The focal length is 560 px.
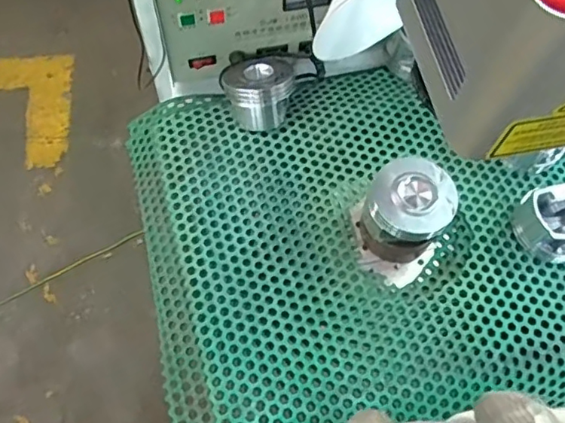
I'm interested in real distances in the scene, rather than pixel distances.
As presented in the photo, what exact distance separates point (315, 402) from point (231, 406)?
0.072 m

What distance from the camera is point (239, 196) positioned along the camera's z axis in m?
0.566

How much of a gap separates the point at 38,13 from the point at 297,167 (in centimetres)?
130.9

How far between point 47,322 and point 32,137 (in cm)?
49.1

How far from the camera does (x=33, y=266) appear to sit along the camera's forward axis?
1.303 metres

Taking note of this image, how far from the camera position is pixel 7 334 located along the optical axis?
123.6 centimetres

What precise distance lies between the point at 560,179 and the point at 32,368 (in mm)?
1103

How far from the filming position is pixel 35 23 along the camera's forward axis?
1576 mm

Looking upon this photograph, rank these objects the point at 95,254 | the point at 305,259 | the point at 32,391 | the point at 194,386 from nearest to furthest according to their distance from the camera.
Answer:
1. the point at 194,386
2. the point at 305,259
3. the point at 32,391
4. the point at 95,254

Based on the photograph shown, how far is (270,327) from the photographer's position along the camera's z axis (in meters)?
0.510

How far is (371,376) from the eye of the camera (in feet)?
1.622

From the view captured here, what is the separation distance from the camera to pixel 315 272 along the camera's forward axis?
0.534m

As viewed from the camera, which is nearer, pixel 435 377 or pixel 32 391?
pixel 435 377

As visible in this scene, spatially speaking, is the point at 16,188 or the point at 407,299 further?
the point at 16,188

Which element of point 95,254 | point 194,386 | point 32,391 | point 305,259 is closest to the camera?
point 194,386

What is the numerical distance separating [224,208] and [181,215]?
0.043 meters

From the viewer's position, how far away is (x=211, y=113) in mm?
607

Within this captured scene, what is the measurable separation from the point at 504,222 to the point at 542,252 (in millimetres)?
46

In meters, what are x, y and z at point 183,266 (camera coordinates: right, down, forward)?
(-0.094, 0.053, 0.533)

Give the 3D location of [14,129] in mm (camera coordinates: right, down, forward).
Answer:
(-704, -217, 1472)

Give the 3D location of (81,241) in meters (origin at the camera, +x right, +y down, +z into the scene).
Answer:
(-0.480, 0.071, 1.339)

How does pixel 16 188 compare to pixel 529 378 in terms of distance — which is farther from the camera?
pixel 16 188

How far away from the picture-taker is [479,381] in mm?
497
